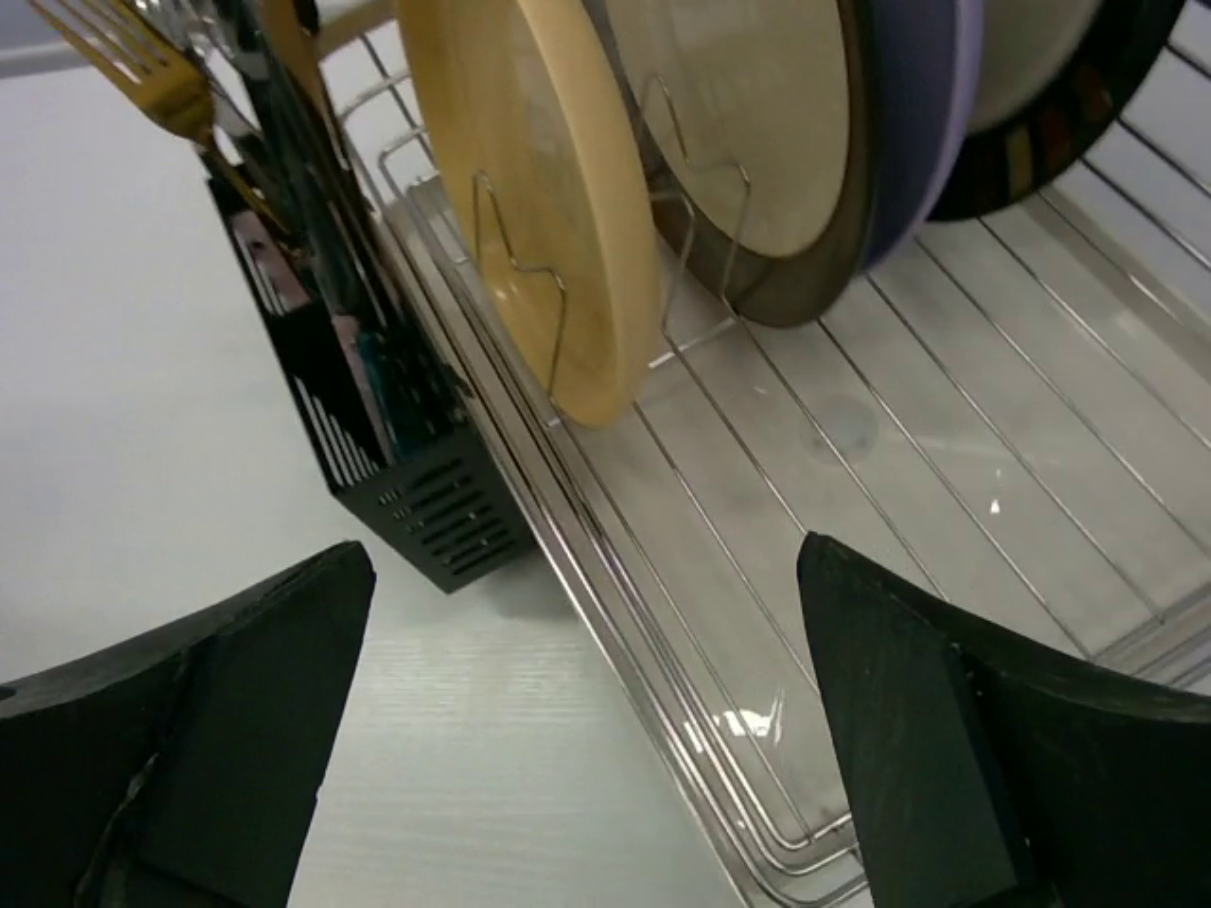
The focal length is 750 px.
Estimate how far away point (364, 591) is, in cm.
14.7
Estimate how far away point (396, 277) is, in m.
0.25
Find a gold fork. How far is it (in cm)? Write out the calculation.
Pixel: (116, 38)
Edge pixels: (151, 119), (199, 68)
Span in pixels = sqrt((199 - 151)^2 + (119 - 68)^2) = 70 px
True span: about 2.3 cm
Depth = focal length * true span / span in pixels = 750 * 2.3 / 70 = 24.6 cm
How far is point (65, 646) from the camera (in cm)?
39.2
